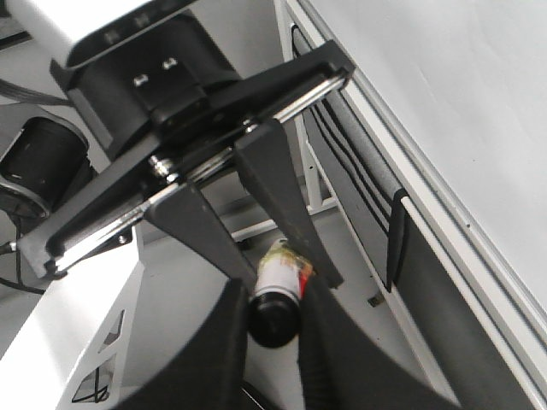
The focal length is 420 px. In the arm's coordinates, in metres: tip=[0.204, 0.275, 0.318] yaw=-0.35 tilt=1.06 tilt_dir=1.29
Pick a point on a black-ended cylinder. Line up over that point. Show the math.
Black-ended cylinder: at (275, 298)
Spot straight below the gripper: (279, 309)
Error right in the image ≈ 0.001 m
Error up in the image ≈ -0.006 m (measured in the arm's xy plane; from this camera angle, the point appears above the landing spot)
Image right, in the arm's axes = (cos(yaw), sin(yaw)) = (cos(-0.35), sin(-0.35)) = (0.939, -0.343)
Image up, in the arm's axes = (-sin(yaw), cos(yaw)) = (0.343, 0.939)
Move = error right * image right + error up * image up = 0.001 * (0.939, -0.343) + (-0.006) * (0.343, 0.939) = (-0.001, -0.006) m
Target = tip + move = (0.204, 0.275) + (-0.001, -0.006) = (0.203, 0.269) m
Distance to move = sqrt((-0.001)^2 + (-0.006)^2) = 0.006 m
Lined up before moving (within 0.02 m)? 0.006 < 0.02, so yes
